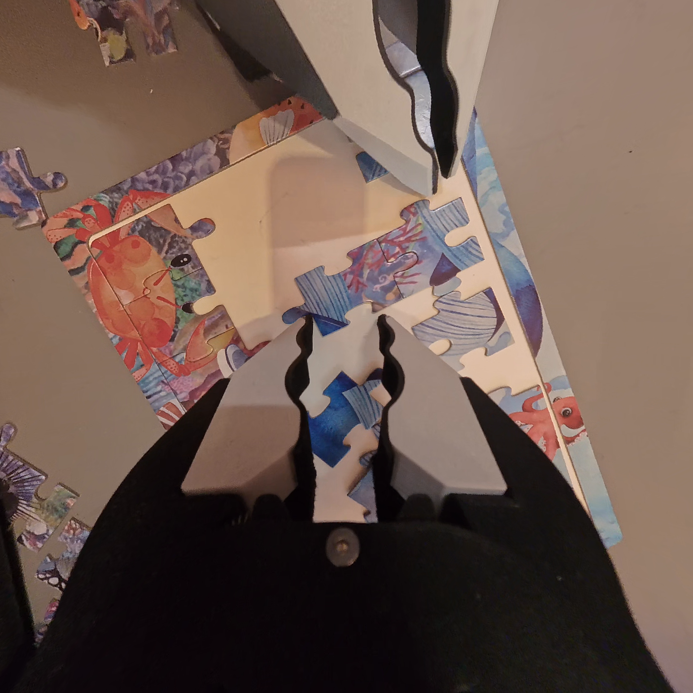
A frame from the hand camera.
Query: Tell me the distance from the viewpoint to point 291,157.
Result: 5.6 inches.
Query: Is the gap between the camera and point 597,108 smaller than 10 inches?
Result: yes
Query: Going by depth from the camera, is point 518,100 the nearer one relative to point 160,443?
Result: no
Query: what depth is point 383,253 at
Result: Point 383,253 sits about 6.0 inches away.
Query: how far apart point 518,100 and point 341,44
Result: Somewhere around 4.4 inches.
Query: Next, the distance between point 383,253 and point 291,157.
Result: About 2.6 inches.
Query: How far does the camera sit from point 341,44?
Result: About 3.1 inches.
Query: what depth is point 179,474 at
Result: I'd say 2.5 inches.
